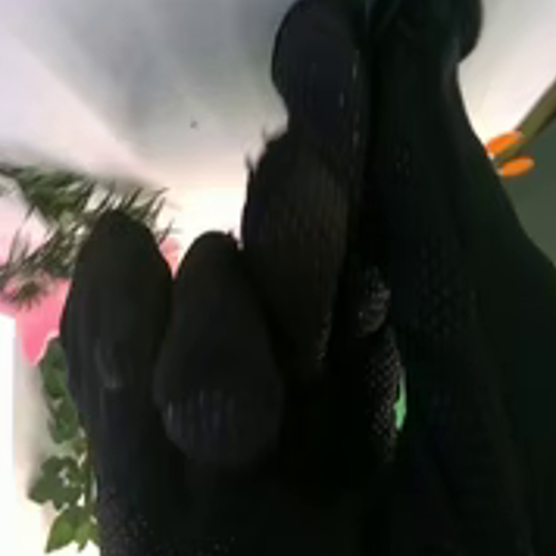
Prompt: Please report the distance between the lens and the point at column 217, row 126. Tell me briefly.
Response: In camera coordinates, the point at column 217, row 126 has a depth of 11.9 centimeters.

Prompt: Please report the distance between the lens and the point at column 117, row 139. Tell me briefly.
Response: In camera coordinates, the point at column 117, row 139 has a depth of 11.6 centimeters.

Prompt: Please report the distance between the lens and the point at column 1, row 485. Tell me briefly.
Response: In camera coordinates, the point at column 1, row 485 has a depth of 247.4 centimeters.

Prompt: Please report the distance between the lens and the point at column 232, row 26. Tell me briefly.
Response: In camera coordinates, the point at column 232, row 26 has a depth of 8.7 centimeters.

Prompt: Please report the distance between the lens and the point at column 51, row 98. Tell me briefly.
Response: In camera coordinates, the point at column 51, row 98 has a depth of 9.8 centimeters.

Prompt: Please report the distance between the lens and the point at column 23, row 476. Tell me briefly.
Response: In camera coordinates, the point at column 23, row 476 has a depth of 259.8 centimeters.

